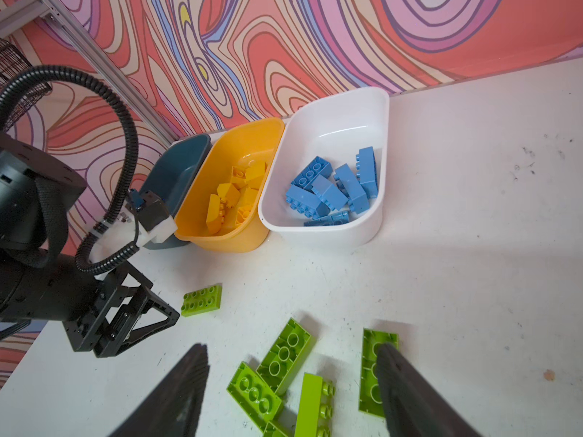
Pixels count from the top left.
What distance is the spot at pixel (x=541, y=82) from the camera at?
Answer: The depth is 33.5 cm.
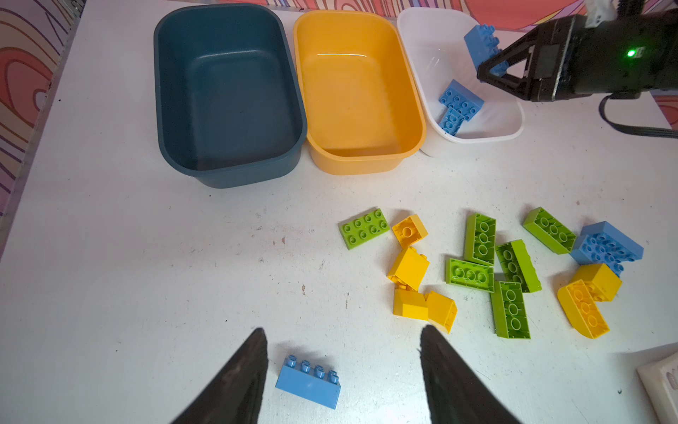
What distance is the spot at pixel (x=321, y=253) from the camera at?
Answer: The depth is 31.2 cm.
